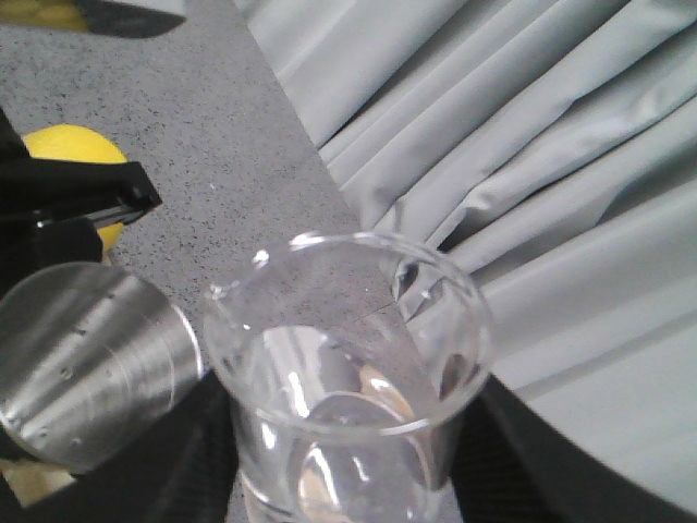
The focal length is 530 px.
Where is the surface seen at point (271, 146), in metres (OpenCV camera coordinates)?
(-0.084, -0.108, 0.556)

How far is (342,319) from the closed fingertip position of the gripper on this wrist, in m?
0.017

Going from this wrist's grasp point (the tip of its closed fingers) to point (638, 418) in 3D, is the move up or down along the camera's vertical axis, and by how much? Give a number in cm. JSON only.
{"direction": "down", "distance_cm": 12.2}

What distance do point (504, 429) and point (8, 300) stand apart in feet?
0.307

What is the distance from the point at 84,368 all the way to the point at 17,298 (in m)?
0.025

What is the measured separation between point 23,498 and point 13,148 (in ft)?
0.545

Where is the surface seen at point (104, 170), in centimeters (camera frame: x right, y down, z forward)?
(-8.1, -2.6, 17.6)

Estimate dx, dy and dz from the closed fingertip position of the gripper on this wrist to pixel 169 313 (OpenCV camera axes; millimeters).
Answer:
(-45, -17, 12)

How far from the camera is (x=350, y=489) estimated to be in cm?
10.0

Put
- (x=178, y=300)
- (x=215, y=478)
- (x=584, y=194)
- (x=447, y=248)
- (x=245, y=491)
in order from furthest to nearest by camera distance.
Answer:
(x=447, y=248) > (x=584, y=194) > (x=178, y=300) > (x=245, y=491) > (x=215, y=478)

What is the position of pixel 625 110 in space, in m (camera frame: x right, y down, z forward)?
(0.229, -0.117, 0.451)

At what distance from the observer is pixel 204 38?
567 millimetres

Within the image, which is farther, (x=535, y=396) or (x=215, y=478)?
(x=535, y=396)

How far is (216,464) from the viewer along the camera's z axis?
0.288 ft

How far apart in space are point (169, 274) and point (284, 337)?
0.915ft

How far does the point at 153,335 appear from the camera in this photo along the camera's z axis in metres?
0.129

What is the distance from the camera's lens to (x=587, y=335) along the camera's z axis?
1.700ft

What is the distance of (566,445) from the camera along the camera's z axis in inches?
3.10

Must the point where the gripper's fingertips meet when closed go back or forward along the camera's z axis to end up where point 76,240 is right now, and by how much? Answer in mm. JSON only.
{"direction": "forward", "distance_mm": 29}

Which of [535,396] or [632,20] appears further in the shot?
[535,396]

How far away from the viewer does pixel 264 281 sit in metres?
0.112

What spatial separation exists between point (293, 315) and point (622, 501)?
7.1 centimetres

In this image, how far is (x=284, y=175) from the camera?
54.5 centimetres

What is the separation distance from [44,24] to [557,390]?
53.6 centimetres

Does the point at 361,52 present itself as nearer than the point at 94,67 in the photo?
No

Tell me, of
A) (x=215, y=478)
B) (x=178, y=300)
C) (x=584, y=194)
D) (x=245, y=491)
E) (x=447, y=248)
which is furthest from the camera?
(x=447, y=248)

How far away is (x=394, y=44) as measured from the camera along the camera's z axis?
0.562 m
